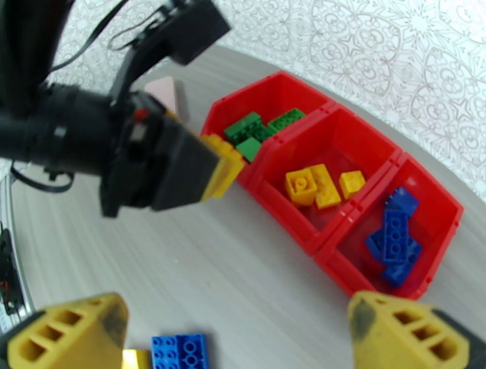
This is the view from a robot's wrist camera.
Q: Required end-effector translation to the blue brick at 181,351? Use centimeters. Count right and down and forward as positive.
A: (-6.8, 18.4, 6.3)
Q: I want to know how far the green lego at 248,147 is from the camera. Use centimeters.
A: 36.0
Q: Relative to my fingertips, how far to the side is the green lego at 248,147? Use centimeters. Use signs: + is right.
A: 0.9
